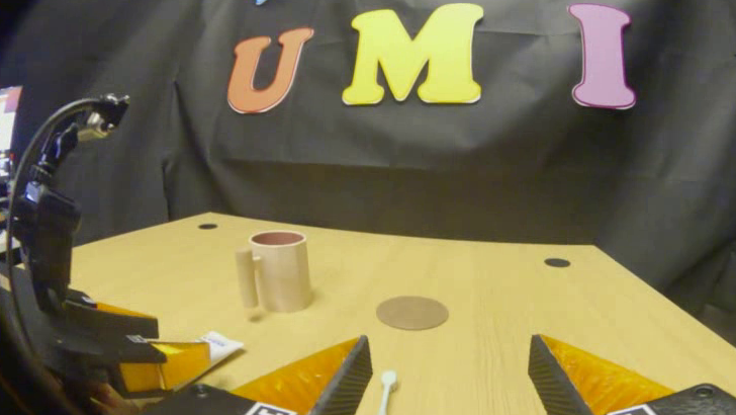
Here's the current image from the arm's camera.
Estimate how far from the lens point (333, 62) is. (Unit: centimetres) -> 80.6 cm, roughly.
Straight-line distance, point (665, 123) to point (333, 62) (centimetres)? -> approx 86.1 cm
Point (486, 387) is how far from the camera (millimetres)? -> The depth is 233 mm.
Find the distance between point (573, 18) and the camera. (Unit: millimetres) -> 525 mm.
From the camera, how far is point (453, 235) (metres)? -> The camera is 0.752 m from point (453, 235).
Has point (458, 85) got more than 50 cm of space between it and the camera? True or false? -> true
